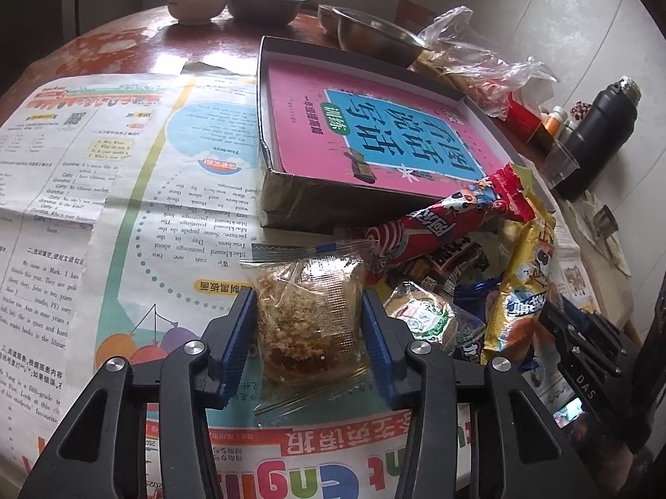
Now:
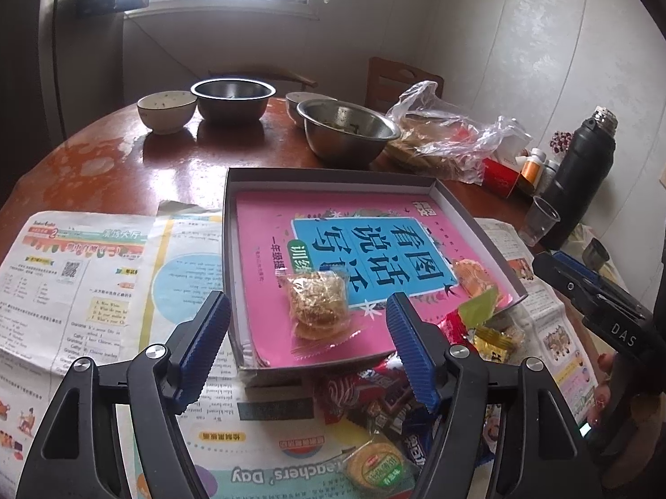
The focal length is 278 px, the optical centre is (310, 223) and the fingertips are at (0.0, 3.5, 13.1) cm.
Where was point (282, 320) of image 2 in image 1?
[315, 155]
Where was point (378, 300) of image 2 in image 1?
[414, 168]
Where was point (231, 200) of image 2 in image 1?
[263, 63]
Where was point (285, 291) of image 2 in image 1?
[319, 136]
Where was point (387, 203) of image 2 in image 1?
[418, 102]
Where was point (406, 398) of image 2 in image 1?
[457, 260]
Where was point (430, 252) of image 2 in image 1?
[460, 149]
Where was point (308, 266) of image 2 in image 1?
[343, 124]
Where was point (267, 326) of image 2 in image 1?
[298, 155]
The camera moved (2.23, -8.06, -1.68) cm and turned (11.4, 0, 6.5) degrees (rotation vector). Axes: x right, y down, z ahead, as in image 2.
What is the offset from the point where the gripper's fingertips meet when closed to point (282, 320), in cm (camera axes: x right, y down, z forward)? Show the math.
Match in image 1: (315, 155)
Lens distortion: small
With the camera's turn undone = (315, 155) rotated by (-11.4, 0, -6.5) degrees = (310, 211)
Parallax in y = 211 - 320 = -109 px
Pixels from centre = 211 - 223 = -12 px
Depth = (focal length * move down - pixels from centre * move ahead) / parallax = (278 * (-8.06) - (-12) * (-1.68)) / (-109) = (-2240.68 - 20.16) / (-109) = -2260.84 / (-109) = 20.7 cm
Right of the camera ~ -2.2 cm
Down from the camera ~ 7.6 cm
Offset = (right, down, depth) - fingertips = (-2.2, 7.6, 20.7) - (0.0, 3.5, 13.1) = (-2.2, 4.1, 7.6) cm
Is that point where the fingertips would close? no
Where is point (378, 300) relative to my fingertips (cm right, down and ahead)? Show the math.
Match in image 1: (414, 168)
Lens distortion: too large to triangulate
Depth by eye ~ 23.6 cm
Right of the camera ~ 6.0 cm
Down from the camera ~ 6.9 cm
Offset = (right, down, depth) - fingertips = (6.0, 6.9, 23.6) - (0.0, 3.5, 13.1) = (6.0, 3.4, 10.5) cm
Is that point where the fingertips would close? no
